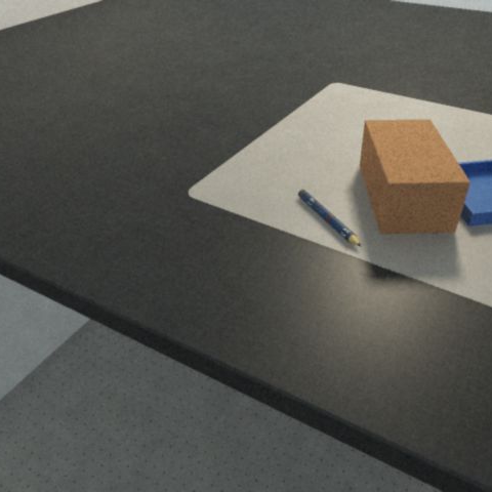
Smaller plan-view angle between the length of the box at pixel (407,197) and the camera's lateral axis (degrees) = 88
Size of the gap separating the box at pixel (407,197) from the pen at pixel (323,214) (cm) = 3
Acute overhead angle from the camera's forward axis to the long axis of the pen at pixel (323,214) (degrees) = 24
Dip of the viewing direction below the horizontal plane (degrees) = 40
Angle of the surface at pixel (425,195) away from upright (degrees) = 0
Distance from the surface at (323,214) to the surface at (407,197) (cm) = 9
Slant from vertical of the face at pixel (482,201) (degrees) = 90
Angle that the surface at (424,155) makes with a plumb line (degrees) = 90
